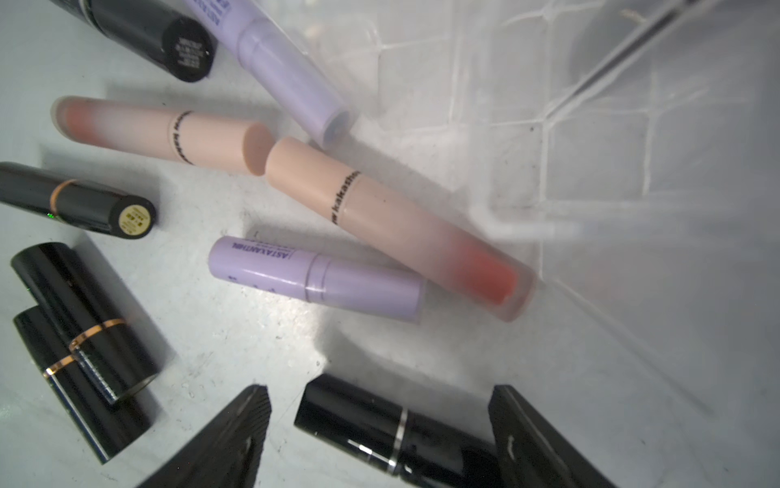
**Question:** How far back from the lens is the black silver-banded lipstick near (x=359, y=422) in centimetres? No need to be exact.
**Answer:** about 10 cm

